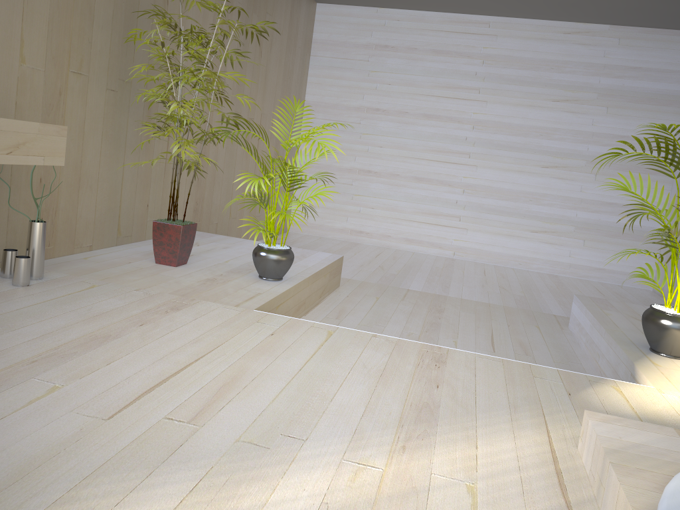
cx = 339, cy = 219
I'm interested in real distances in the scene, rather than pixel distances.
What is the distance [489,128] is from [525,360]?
4.27m

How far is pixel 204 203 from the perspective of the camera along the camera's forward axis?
5.30 m

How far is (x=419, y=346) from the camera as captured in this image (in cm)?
266

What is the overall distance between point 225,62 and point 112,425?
9.08 feet

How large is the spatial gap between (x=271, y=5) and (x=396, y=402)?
5119mm

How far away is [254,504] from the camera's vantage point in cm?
132

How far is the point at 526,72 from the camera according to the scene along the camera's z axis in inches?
281

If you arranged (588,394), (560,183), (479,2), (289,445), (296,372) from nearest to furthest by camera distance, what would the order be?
(289,445)
(296,372)
(588,394)
(479,2)
(560,183)

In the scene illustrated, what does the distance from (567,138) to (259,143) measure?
3.69m

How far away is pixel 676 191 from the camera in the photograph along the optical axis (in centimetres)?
669

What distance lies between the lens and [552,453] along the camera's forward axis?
1763 millimetres

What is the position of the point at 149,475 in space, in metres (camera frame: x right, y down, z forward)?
(-0.45, 0.60, 1.37)

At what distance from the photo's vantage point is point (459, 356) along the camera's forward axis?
2590 millimetres

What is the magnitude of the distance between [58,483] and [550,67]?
276 inches

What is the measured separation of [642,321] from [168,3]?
145 inches

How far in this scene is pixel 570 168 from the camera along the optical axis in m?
7.10

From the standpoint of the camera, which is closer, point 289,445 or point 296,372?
point 289,445

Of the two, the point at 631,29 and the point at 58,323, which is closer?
the point at 58,323

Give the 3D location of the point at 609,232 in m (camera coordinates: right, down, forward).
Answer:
(3.23, 0.15, 7.05)

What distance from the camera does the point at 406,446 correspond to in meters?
1.68

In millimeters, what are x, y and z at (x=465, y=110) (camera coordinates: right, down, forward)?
(1567, -1359, 7321)

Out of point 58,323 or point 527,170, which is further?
point 527,170

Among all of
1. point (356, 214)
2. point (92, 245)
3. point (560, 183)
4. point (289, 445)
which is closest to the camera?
point (289, 445)
